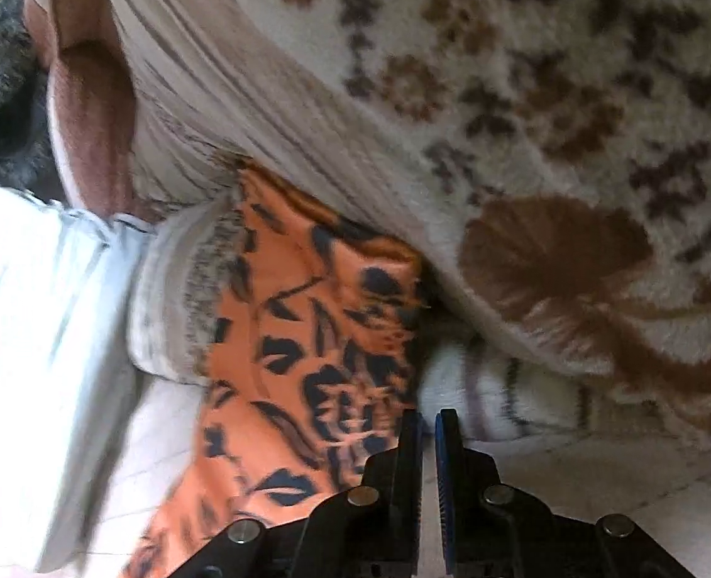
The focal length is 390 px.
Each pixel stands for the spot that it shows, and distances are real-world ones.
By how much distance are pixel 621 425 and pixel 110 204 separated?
0.463 meters

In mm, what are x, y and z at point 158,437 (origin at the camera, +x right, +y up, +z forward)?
(-177, -123, 287)

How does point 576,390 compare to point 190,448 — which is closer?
point 576,390

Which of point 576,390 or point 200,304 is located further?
point 200,304

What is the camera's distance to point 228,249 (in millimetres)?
232

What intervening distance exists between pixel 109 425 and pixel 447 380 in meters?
0.316

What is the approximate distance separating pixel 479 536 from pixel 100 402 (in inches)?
12.79

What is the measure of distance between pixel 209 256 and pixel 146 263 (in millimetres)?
119

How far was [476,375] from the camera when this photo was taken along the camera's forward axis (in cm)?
12.7

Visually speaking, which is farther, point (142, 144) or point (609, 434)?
point (142, 144)

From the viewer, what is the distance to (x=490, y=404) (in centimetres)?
12.3

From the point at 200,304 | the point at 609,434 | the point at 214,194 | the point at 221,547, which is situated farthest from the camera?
the point at 214,194

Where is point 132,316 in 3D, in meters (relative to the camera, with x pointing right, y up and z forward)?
(-0.199, -0.021, 0.301)

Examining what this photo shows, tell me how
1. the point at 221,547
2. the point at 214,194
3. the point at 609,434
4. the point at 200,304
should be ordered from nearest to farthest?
1. the point at 221,547
2. the point at 609,434
3. the point at 200,304
4. the point at 214,194

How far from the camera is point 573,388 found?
11.1cm

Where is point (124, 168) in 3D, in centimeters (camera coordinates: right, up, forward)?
(-26.8, 13.7, 36.9)

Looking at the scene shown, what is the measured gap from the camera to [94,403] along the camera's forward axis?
10.41 inches

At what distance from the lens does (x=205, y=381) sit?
24.9 centimetres

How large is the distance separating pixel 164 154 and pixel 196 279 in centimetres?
14.9

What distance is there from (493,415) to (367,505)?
69 millimetres

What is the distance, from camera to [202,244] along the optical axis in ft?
0.851

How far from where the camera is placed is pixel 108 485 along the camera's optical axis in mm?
311

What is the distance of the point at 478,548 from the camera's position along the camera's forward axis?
60mm
